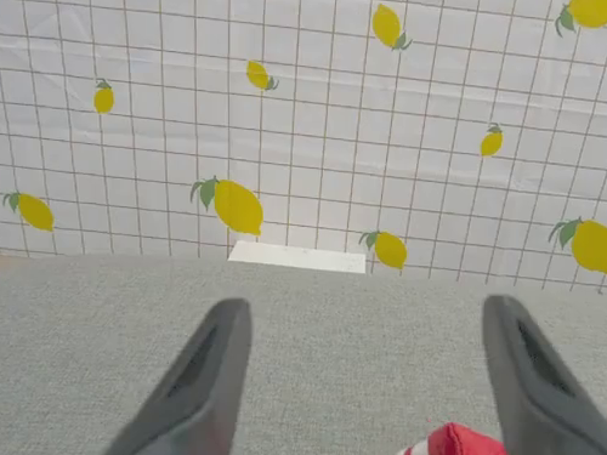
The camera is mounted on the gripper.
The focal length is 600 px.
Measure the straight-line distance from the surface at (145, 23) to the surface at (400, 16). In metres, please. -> Roughly 0.33 metres
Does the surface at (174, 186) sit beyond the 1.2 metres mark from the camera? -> No
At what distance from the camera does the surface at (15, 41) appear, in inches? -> Roughly 33 inches
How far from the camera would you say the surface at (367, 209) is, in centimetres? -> Roughly 88 centimetres
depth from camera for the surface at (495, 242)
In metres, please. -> Roughly 0.88 metres
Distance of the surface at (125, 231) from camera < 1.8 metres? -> Yes
